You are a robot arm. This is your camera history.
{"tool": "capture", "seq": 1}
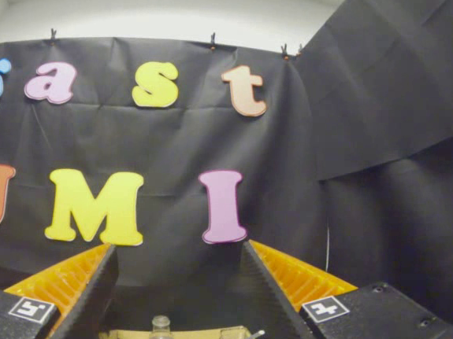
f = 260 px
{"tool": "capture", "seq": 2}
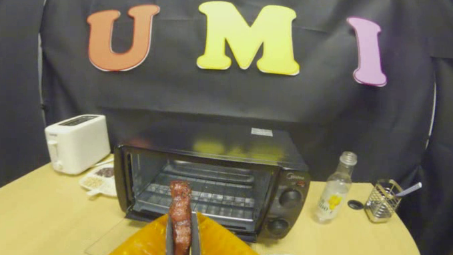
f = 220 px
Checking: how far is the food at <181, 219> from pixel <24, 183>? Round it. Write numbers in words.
sixty-five centimetres
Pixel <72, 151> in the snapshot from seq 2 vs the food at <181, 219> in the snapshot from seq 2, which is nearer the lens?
the food at <181, 219> in the snapshot from seq 2
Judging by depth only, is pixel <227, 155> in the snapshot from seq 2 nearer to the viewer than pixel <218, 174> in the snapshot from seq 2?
yes
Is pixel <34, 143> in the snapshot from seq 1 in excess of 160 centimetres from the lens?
no
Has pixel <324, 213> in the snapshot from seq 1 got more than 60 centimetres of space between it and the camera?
yes
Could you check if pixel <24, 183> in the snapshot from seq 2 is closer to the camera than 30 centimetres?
no
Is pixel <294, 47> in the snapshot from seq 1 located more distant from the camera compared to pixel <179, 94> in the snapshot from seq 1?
yes
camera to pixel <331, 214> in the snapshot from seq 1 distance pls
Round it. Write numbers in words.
ninety-three centimetres
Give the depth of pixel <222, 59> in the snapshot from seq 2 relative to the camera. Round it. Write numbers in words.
sixty-nine centimetres
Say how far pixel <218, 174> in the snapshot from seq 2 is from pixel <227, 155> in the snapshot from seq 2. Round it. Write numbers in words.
twenty-three centimetres
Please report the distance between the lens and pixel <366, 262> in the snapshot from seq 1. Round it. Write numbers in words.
seventy-three centimetres
